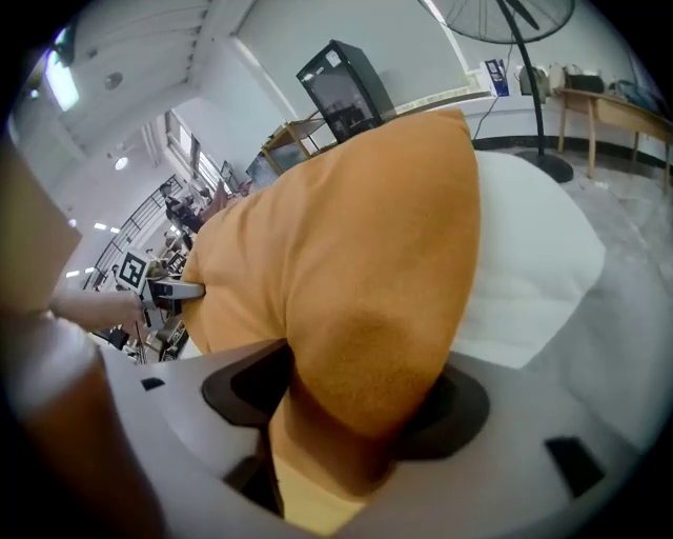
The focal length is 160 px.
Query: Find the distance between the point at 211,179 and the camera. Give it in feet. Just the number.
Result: 13.2
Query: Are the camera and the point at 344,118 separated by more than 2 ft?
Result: Yep.
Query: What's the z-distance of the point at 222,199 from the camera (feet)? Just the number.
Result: 7.4
